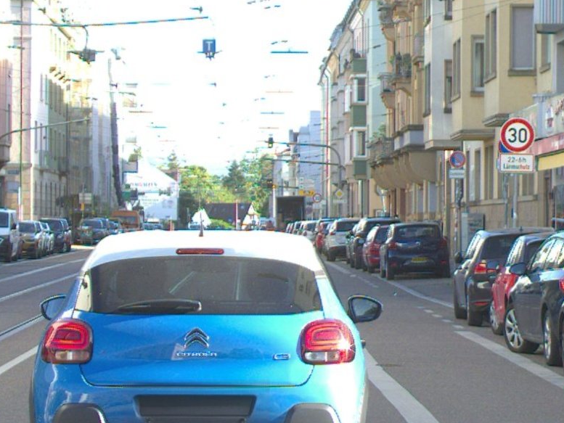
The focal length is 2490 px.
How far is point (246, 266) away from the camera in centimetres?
1207

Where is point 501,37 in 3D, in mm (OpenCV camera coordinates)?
(6624, -5231, 75042)

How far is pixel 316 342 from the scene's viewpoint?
38.8 feet

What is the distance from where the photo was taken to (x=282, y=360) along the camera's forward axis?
38.5 ft

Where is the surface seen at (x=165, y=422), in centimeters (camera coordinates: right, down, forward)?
(-55, 99, 1170)

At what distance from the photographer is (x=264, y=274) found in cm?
1202

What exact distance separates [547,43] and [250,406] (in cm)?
5349

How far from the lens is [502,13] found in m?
74.9

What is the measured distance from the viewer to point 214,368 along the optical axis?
1172 cm

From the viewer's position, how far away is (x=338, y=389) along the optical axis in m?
11.8

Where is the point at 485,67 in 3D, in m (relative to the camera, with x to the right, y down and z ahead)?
(6.14, -4.30, 74.95)

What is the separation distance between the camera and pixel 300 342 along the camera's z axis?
11.8 m

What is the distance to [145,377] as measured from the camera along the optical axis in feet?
38.4
